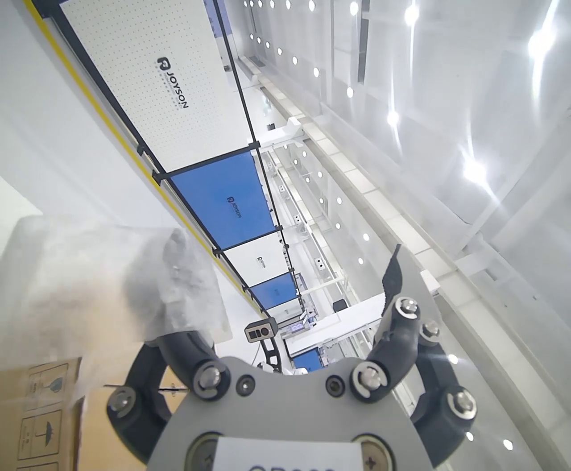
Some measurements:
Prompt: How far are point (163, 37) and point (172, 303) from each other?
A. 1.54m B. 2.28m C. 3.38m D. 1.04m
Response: B. 2.28m

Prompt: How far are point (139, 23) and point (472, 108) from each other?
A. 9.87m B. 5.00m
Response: B. 5.00m

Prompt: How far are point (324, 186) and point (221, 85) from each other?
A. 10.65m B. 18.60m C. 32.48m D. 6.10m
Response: D. 6.10m

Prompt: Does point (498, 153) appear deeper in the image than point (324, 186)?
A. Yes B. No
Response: B. No

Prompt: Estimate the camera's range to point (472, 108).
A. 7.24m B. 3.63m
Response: B. 3.63m

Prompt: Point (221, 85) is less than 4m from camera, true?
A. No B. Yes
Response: B. Yes

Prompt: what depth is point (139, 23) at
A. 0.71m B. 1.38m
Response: B. 1.38m

